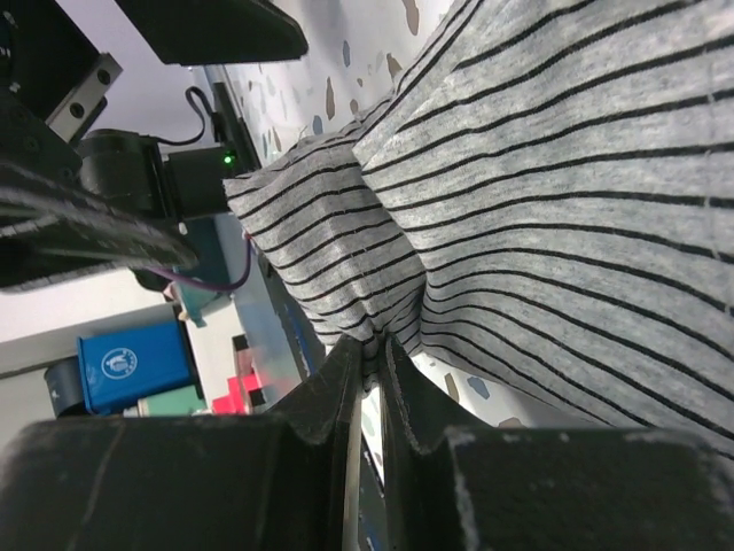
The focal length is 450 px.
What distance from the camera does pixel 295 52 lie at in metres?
0.17

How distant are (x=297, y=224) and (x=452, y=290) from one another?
0.05 metres

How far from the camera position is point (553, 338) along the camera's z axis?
0.10 m

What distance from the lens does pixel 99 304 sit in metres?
2.04

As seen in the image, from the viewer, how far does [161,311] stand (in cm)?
218.6

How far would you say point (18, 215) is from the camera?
0.404 feet

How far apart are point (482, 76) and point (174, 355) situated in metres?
2.27

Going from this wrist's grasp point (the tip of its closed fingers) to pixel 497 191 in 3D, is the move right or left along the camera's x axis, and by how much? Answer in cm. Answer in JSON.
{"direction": "right", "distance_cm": 2.7}

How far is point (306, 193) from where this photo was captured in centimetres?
12.7

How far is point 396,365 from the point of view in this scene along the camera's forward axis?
0.356 ft

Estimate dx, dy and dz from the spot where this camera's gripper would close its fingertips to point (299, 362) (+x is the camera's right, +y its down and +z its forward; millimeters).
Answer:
(-68, 55, 263)

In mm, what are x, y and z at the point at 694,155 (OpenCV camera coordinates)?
(46, -18, 65)

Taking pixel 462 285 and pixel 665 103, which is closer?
pixel 665 103

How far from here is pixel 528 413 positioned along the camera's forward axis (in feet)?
0.43

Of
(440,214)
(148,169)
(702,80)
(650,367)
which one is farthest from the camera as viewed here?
(148,169)

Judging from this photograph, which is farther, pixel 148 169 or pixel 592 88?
pixel 148 169

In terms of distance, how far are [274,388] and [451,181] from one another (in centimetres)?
58.5

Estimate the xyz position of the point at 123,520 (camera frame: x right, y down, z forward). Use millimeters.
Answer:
(-17, 16, 29)

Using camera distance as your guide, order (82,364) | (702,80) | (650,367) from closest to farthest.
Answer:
(702,80) → (650,367) → (82,364)

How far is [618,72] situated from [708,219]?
2.6 centimetres

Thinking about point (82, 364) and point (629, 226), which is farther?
point (82, 364)

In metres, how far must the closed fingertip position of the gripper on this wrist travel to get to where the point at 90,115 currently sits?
0.15

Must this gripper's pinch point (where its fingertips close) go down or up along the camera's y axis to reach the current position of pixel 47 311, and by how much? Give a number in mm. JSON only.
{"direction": "down", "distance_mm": 108}

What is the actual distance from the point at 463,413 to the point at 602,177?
1.91 inches

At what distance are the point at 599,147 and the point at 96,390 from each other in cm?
227.7

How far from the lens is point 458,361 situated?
0.14 meters

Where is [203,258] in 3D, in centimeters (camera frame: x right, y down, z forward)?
(-31.8, -4.4, 83.1)
